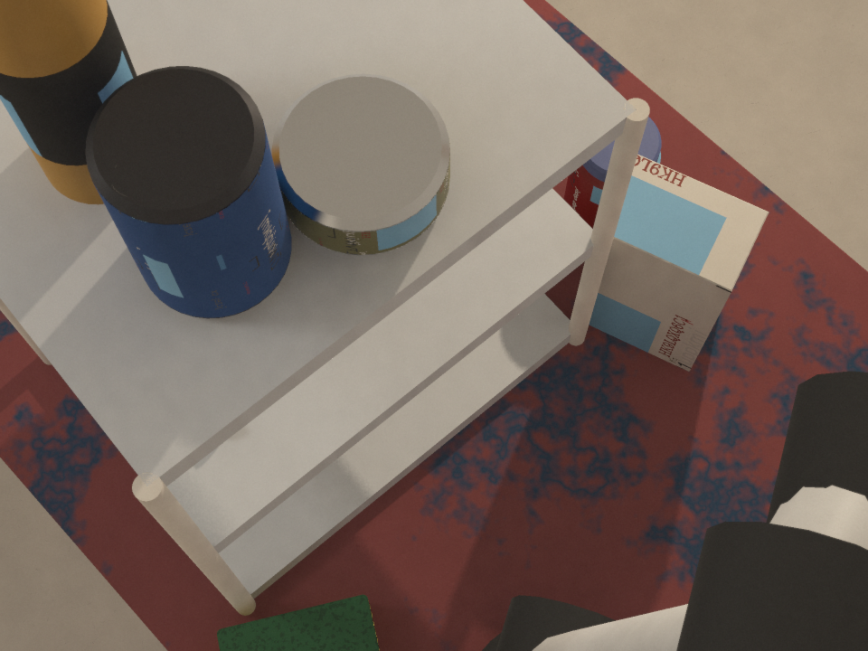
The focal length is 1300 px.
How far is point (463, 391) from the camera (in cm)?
92.8
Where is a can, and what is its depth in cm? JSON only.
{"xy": [362, 164], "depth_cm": 61.2}
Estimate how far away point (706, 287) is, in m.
0.82
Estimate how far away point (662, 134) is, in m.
1.02
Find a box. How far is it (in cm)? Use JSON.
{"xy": [673, 262], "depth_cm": 81.8}
